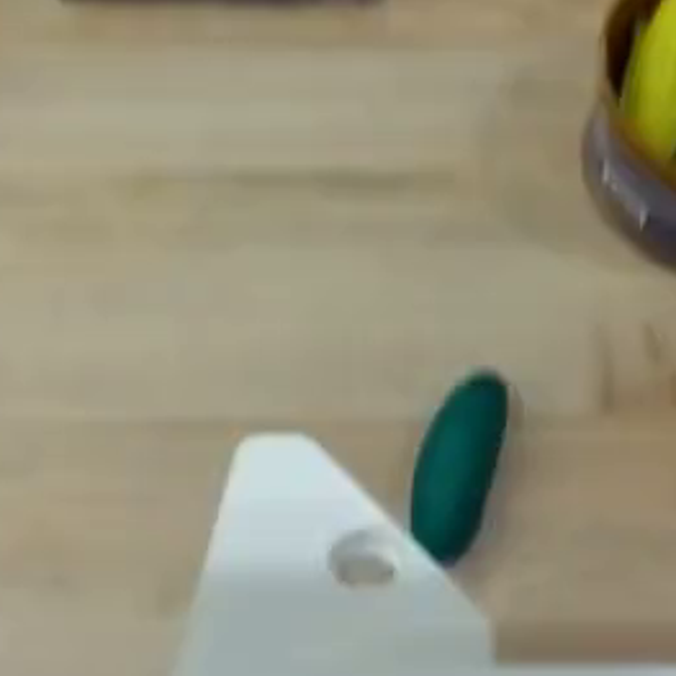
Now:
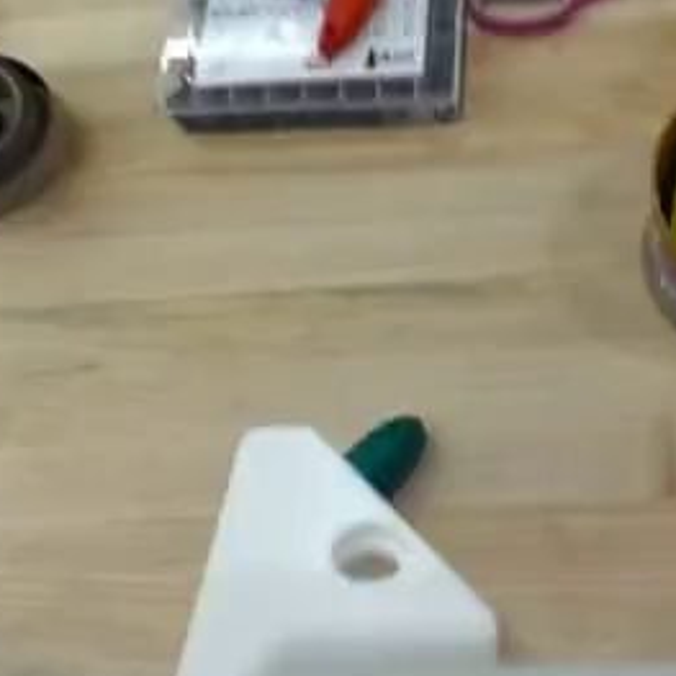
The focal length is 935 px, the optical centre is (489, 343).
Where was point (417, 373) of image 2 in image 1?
[320, 270]
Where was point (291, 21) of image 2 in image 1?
out of view
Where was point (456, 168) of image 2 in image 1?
[375, 47]
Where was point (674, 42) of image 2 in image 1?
out of view
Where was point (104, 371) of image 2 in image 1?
out of view
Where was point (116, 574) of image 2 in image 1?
out of view
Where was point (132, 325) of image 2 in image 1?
out of view
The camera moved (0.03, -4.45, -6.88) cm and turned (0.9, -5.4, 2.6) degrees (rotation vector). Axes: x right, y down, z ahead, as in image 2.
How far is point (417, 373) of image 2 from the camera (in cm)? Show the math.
Match in image 1: (320, 270)
Lens distortion: small
Corrected for the turn = (320, 270) rotated by (-0.9, 5.4, -2.6) degrees = (407, 291)
Disparity in y = 291 - 373 = -82 px
Pixels from centre = 291 - 343 = -52 px
Depth = (focal length * move down - pixels from centre * move ahead) / disparity = (935 * (-4.45) - (-52) * (-6.88)) / (-82) = (-4160.75 - 357.76) / (-82) = -4518.51 / (-82) = 55.1 cm
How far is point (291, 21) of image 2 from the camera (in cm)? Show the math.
Match in image 1: out of view, so can't triangulate
Depth by eye: about 63.1 cm
